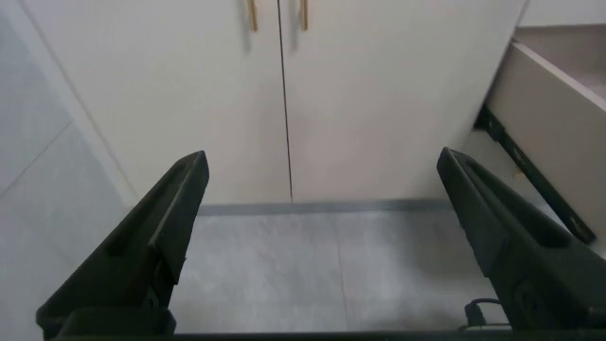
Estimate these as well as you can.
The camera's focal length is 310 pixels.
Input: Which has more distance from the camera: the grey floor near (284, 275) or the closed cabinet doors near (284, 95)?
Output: grey floor
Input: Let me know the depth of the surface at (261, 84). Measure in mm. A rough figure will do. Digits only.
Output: 594
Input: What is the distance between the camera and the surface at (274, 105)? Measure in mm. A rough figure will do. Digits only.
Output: 628
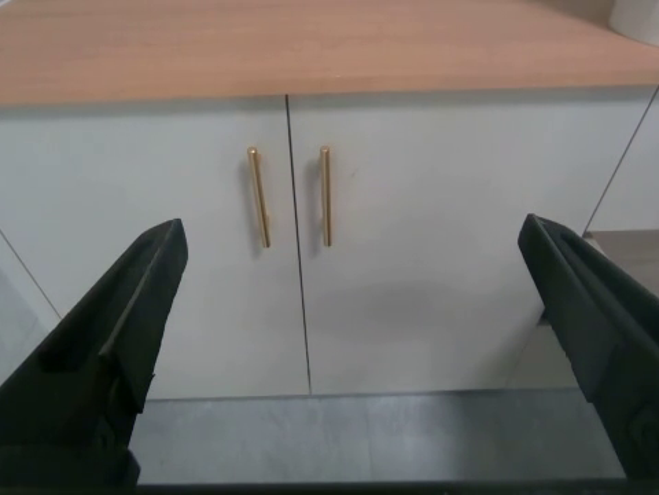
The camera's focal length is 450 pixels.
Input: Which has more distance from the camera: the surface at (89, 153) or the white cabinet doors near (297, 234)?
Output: white cabinet doors near (297, 234)
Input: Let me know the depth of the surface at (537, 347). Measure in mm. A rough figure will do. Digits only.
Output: 853
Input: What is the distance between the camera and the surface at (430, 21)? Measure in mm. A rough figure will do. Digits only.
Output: 601
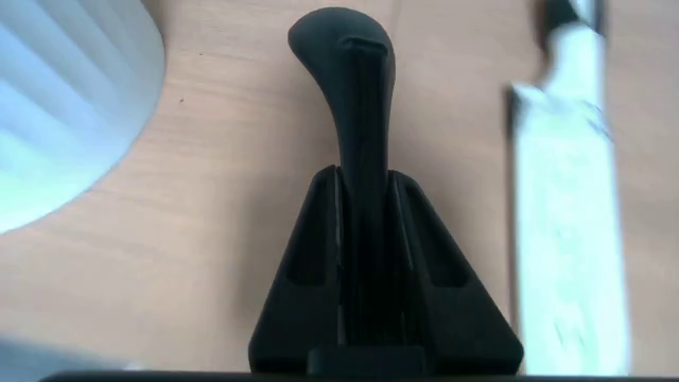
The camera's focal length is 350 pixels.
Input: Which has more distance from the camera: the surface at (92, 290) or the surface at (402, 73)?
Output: surface at (402, 73)
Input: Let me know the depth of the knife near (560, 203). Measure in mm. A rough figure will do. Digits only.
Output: 186
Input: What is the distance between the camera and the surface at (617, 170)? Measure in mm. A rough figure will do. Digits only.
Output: 210
